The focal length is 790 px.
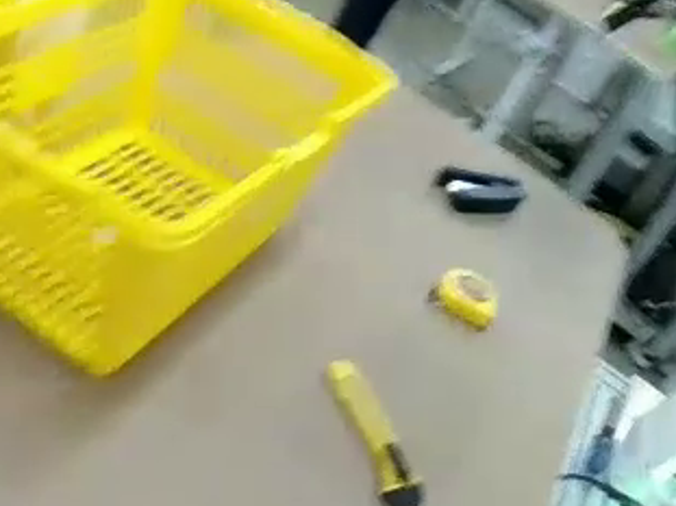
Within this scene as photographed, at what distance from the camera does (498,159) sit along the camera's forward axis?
109.8cm

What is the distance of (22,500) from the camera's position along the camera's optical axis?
0.463 m

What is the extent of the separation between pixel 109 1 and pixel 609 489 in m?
0.789

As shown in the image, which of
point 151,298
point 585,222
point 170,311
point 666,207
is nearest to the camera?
point 151,298

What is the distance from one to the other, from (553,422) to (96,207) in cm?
50.5

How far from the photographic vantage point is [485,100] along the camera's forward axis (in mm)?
3694

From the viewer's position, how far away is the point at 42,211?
459 mm

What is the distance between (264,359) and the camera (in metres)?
0.641

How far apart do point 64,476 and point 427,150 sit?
0.669m

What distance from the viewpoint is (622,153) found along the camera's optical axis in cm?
327.6

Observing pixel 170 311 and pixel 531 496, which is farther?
pixel 531 496

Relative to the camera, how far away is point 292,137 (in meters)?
0.720

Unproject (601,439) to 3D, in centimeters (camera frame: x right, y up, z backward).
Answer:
(34.3, -23.3, -95.8)

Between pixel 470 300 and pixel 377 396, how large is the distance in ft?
0.562

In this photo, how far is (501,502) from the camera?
633mm

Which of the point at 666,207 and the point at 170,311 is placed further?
the point at 666,207

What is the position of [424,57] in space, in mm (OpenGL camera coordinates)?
(428, 962, -3765)

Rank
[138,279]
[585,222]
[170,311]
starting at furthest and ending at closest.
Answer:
[585,222]
[170,311]
[138,279]

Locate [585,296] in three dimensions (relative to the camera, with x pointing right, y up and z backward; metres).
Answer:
(0.304, -0.048, -0.932)

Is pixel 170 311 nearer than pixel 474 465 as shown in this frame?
Yes

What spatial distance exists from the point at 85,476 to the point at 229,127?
0.374 m

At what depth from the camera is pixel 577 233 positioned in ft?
3.408

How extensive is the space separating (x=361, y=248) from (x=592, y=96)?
3530 millimetres
